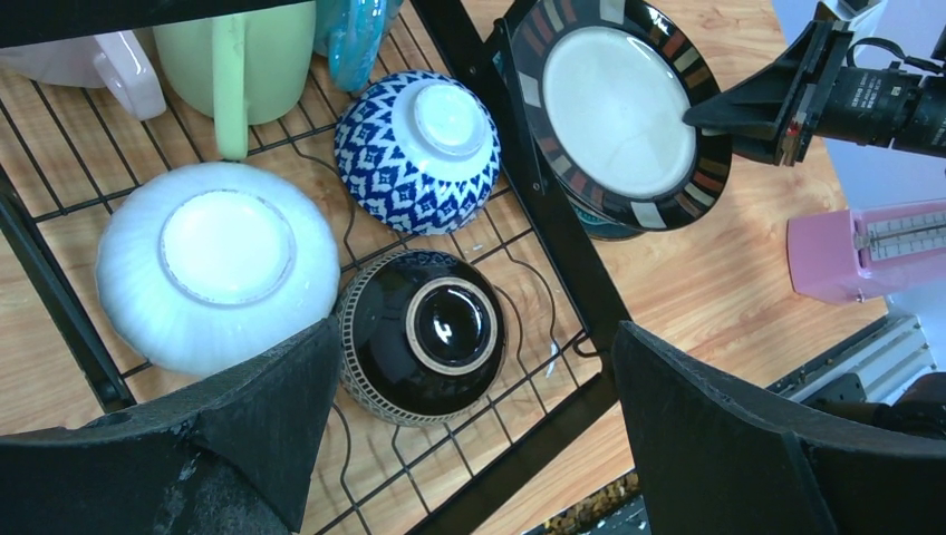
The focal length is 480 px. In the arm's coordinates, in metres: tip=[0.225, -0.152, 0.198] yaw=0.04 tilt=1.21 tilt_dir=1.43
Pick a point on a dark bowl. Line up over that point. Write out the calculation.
Dark bowl: at (418, 311)
Going straight down, the gripper lands at: (380, 360)
Error right in the image ≈ 0.014 m
Error up in the image ≈ 0.025 m
Image right, in the arm's axes = (cos(yaw), sin(yaw)) = (cos(0.04), sin(0.04)) = (0.999, 0.040)
Image up, in the arm's axes = (-sin(yaw), cos(yaw)) = (-0.040, 0.999)
Move = error right × image right + error up × image up = 0.014 × (0.999, 0.040) + 0.025 × (-0.040, 0.999) = (0.013, 0.026) m
New position = tip + move = (0.225, -0.152) + (0.013, 0.026) = (0.238, -0.126) m
Length of the move = √(0.013² + 0.026²) = 0.029 m
Lined up already (within 0.02 m)? 0.029 ≥ 0.02, so no
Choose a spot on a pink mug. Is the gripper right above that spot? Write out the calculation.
Pink mug: at (89, 61)
Going straight down, the gripper lands at: (380, 360)
Error right in the image ≈ -0.159 m
Error up in the image ≈ 0.148 m
Image right, in the arm's axes = (cos(yaw), sin(yaw)) = (cos(0.04), sin(0.04)) = (0.999, 0.040)
Image up, in the arm's axes = (-sin(yaw), cos(yaw)) = (-0.040, 0.999)
Move = error right × image right + error up × image up = -0.159 × (0.999, 0.040) + 0.148 × (-0.040, 0.999) = (-0.165, 0.141) m
New position = tip + move = (0.225, -0.152) + (-0.165, 0.141) = (0.060, -0.011) m
Length of the move = √((-0.165)² + 0.141²) = 0.217 m
Lined up (within 0.02 m)? 0.217 ≥ 0.02, so no
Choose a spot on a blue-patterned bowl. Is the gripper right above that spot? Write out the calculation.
Blue-patterned bowl: at (415, 133)
Going straight down, the gripper lands at: (380, 360)
Error right in the image ≈ 0.009 m
Error up in the image ≈ 0.134 m
Image right, in the arm's axes = (cos(yaw), sin(yaw)) = (cos(0.04), sin(0.04)) = (0.999, 0.040)
Image up, in the arm's axes = (-sin(yaw), cos(yaw)) = (-0.040, 0.999)
Move = error right × image right + error up × image up = 0.009 × (0.999, 0.040) + 0.134 × (-0.040, 0.999) = (0.004, 0.134) m
New position = tip + move = (0.225, -0.152) + (0.004, 0.134) = (0.229, -0.018) m
Length of the move = √(0.004² + 0.134²) = 0.134 m
Lined up (within 0.02 m)? 0.134 ≥ 0.02, so no
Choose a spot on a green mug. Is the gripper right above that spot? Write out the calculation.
Green mug: at (234, 56)
Going straight down, the gripper lands at: (380, 360)
Error right in the image ≈ -0.088 m
Error up in the image ≈ 0.131 m
Image right, in the arm's axes = (cos(yaw), sin(yaw)) = (cos(0.04), sin(0.04)) = (0.999, 0.040)
Image up, in the arm's axes = (-sin(yaw), cos(yaw)) = (-0.040, 0.999)
Move = error right × image right + error up × image up = -0.088 × (0.999, 0.040) + 0.131 × (-0.040, 0.999) = (-0.093, 0.127) m
New position = tip + move = (0.225, -0.152) + (-0.093, 0.127) = (0.132, -0.025) m
Length of the move = √((-0.093)² + 0.127²) = 0.157 m
Lined up (within 0.02 m)? 0.157 ≥ 0.02, so no
